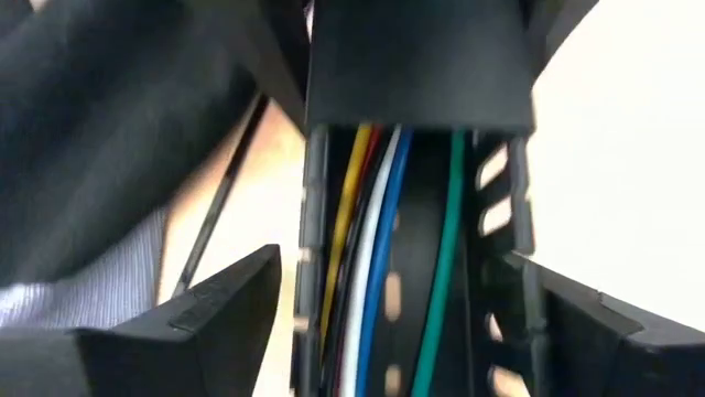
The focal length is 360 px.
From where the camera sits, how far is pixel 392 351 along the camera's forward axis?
0.356 ft

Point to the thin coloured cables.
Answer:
(375,277)

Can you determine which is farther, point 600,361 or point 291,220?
point 291,220

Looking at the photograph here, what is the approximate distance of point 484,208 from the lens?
0.10 metres

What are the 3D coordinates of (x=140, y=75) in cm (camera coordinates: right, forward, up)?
(-7.6, 12.4, 4.5)

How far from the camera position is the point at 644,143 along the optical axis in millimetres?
129

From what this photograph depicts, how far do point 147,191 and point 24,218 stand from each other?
0.04 meters

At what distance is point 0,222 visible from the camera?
107 mm

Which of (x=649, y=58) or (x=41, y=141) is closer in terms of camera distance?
(x=41, y=141)

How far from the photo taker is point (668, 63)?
0.14m

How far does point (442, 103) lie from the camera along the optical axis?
3.20 inches

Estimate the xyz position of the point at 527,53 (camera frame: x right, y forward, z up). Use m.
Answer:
(0.042, 0.087, 0.037)

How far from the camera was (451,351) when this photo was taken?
0.11 metres

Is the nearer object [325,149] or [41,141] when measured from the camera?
[325,149]

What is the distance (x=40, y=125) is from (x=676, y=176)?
0.710 feet

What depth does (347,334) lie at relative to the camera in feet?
0.31

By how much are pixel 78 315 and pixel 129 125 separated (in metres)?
0.06

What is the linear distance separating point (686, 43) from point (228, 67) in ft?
0.58
